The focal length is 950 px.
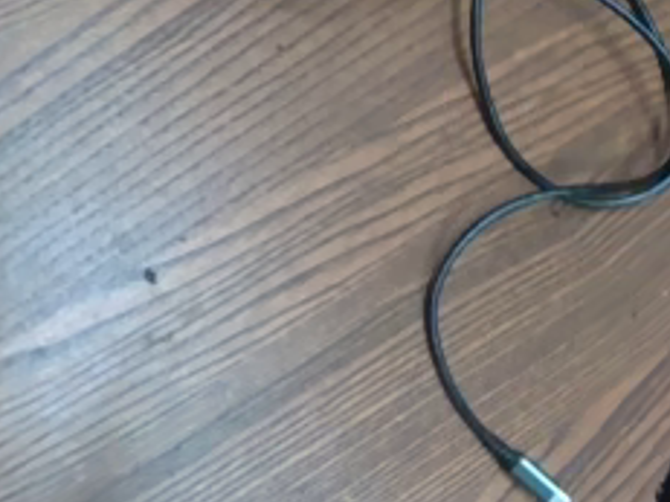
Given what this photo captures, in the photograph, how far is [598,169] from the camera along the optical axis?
0.499 meters

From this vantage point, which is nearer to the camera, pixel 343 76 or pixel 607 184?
pixel 343 76

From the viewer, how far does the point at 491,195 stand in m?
0.475

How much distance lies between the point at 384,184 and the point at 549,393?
12.5cm

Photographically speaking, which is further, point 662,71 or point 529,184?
point 662,71

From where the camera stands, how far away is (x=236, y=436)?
0.413 m

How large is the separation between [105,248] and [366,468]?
151 millimetres

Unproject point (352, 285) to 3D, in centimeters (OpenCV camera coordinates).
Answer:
(0.6, 1.5, 44.2)

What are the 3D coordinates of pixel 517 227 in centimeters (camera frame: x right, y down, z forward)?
(8.7, -1.2, 47.8)

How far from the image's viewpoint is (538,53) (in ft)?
1.631

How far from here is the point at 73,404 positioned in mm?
391

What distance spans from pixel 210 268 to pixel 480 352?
134 mm

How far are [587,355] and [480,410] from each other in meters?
0.064

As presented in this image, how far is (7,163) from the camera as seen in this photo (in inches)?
15.51

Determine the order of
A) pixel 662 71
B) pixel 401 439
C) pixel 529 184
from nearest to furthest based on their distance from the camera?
pixel 401 439
pixel 529 184
pixel 662 71

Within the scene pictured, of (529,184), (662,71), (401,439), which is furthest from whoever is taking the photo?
(662,71)

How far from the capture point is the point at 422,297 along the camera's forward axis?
45.4cm

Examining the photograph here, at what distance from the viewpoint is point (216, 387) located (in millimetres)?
413

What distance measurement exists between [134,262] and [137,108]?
70mm

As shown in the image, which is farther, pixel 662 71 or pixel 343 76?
pixel 662 71

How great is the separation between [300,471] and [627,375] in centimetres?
17.3

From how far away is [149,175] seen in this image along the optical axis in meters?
0.415

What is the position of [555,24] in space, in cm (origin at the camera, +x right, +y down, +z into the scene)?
(11.4, -11.9, 50.4)
